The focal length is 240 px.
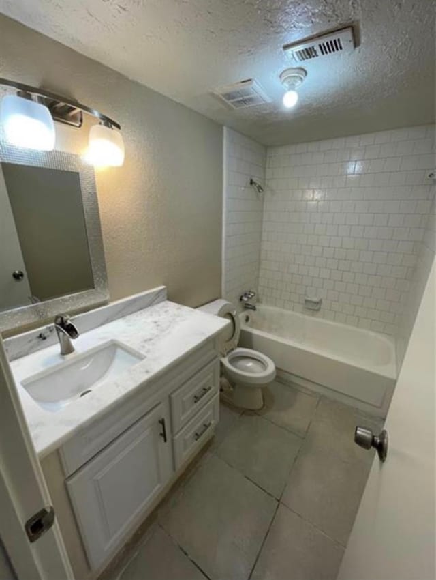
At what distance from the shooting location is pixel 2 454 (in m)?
0.36

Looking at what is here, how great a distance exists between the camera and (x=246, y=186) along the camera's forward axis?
7.68 ft

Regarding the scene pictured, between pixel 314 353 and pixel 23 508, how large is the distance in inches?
79.0

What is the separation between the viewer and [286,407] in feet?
6.41

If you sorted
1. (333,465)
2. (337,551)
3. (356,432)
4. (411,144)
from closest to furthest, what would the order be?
(356,432) < (337,551) < (333,465) < (411,144)

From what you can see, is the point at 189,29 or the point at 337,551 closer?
the point at 189,29

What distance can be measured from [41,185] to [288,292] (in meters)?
2.41

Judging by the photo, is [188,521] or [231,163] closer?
[188,521]

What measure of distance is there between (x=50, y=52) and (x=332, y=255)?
2416 millimetres

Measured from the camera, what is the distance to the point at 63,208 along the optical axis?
3.75 feet

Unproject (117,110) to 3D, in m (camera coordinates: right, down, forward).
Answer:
(-0.51, -0.91, 1.24)

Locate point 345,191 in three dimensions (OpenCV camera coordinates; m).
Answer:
(1.19, -0.91, 2.26)

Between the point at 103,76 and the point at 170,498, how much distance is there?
7.11 ft

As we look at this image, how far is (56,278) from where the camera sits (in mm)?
1160

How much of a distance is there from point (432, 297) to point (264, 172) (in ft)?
8.00

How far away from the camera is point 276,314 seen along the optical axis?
113 inches

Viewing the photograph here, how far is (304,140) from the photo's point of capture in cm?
230

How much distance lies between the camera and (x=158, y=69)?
1.18m

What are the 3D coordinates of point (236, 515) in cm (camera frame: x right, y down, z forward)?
(9, 116, 126)

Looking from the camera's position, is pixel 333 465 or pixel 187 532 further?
pixel 333 465

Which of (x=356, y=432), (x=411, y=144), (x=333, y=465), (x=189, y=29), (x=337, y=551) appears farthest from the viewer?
(x=411, y=144)

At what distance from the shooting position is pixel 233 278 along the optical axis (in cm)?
244

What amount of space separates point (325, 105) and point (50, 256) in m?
1.83
